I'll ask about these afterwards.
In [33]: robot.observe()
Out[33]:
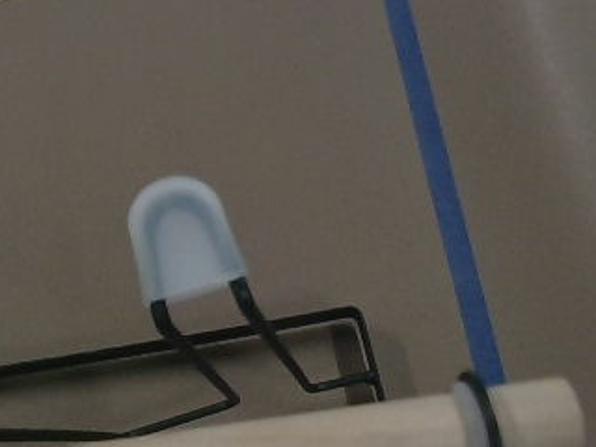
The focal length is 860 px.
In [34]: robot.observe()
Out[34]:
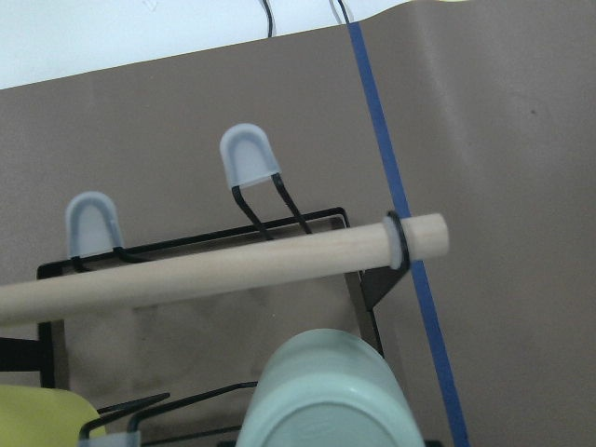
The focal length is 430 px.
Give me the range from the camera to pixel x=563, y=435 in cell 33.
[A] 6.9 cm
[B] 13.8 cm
[B]

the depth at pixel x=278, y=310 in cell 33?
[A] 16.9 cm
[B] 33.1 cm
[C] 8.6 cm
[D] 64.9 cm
[B]

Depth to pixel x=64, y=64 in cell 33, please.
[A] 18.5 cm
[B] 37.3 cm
[B]

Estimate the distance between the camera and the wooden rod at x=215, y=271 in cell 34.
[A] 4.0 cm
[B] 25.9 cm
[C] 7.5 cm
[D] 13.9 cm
[D]

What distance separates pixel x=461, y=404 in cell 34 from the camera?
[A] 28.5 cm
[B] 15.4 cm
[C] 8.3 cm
[A]

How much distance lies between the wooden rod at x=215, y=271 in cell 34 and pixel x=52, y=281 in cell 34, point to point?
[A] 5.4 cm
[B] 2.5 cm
[A]

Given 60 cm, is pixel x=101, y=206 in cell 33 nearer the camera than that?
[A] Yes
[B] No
[A]

